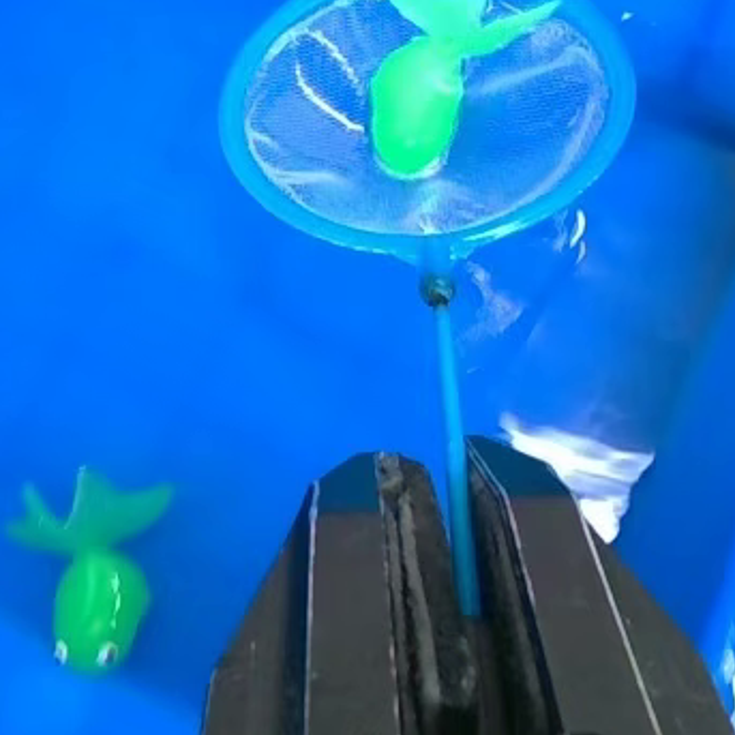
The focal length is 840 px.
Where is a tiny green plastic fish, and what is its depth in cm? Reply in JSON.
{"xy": [103, 601], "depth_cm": 15.8}
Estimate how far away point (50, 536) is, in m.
0.169
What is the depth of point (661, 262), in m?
0.190
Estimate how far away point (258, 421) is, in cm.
18.1
